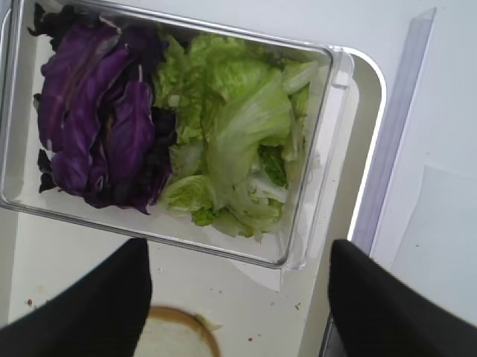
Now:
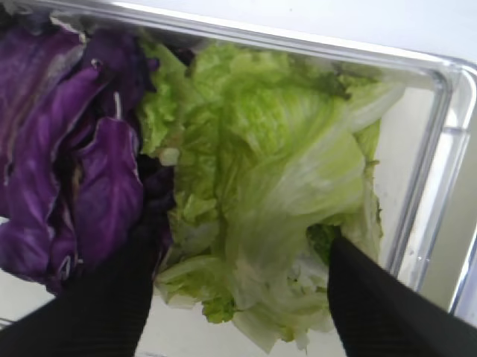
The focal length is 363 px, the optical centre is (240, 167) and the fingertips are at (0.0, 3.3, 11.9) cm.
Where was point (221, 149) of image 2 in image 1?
[205, 98]
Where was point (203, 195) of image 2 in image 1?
[194, 126]
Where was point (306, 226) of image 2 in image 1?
[256, 142]
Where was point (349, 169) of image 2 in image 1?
[279, 105]
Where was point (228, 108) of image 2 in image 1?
[210, 73]
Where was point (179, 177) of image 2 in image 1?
[179, 114]
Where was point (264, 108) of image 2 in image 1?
[232, 75]
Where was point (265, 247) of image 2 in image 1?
[231, 156]
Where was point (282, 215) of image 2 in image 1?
[240, 133]
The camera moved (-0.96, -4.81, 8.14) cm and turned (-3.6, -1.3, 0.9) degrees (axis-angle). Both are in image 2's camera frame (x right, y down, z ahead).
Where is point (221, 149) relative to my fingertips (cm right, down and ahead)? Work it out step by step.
Match in image 1: (205, 98)
Lens distortion: small
Without the rotation = (205, 98) rotated by (3.6, 1.3, -0.9) degrees = (212, 75)
Disparity in y = 75 - 149 = -74 px
Pixels from centre = 75 - 167 = -92 px
Depth = (focal length * move down - pixels from centre * move ahead) / disparity = (363 * (-4.81) - (-92) * 8.14) / (-74) = (-1746.03 - (-748.88)) / (-74) = -997.15 / (-74) = 13.5 cm
Right of the camera = (x - centre x) * depth / focal length = (221 - 240) * 13.5 / 363 = -0.7 cm
Down from the camera = (y - centre y) * depth / focal length = (149 - 167) * 13.5 / 363 = -0.7 cm
From the fingertips = (right, down, depth) - fingertips = (-0.7, -0.7, 13.5) - (0.0, 3.3, 11.9) = (-0.7, -4.0, 1.6) cm
Between the fingers? no
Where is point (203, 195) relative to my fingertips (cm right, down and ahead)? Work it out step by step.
Match in image 1: (194, 126)
Lens distortion: small
Without the rotation = (194, 126) rotated by (3.6, 1.3, -0.9) degrees = (201, 104)
Disparity in y = 104 - 195 = -91 px
Pixels from centre = 104 - 167 = -63 px
Depth = (focal length * move down - pixels from centre * move ahead) / disparity = (363 * (-4.81) - (-63) * 8.14) / (-91) = (-1746.03 - (-512.82)) / (-91) = -1233.21 / (-91) = 13.6 cm
Right of the camera = (x - centre x) * depth / focal length = (203 - 240) * 13.6 / 363 = -1.4 cm
Down from the camera = (y - centre y) * depth / focal length = (195 - 167) * 13.6 / 363 = 1.0 cm
From the fingertips = (right, down, depth) - fingertips = (-1.4, 1.0, 13.6) - (0.0, 3.3, 11.9) = (-1.4, -2.3, 1.7) cm
Between the fingers? no
